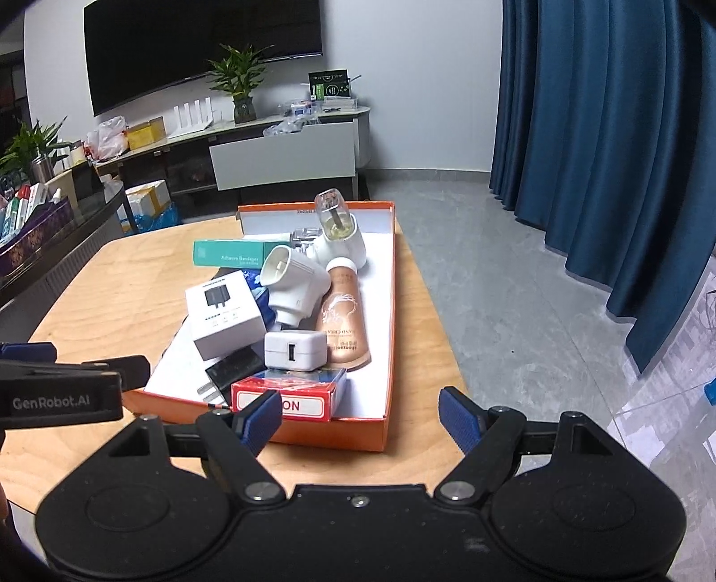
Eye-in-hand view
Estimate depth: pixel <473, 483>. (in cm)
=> Roughly 5.9cm.
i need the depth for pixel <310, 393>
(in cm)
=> That's 18.1cm.
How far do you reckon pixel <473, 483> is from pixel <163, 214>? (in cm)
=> About 163.7cm apart.
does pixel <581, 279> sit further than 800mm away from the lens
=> yes
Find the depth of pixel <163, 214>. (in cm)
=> 130.5cm or so.
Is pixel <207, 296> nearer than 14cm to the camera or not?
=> no
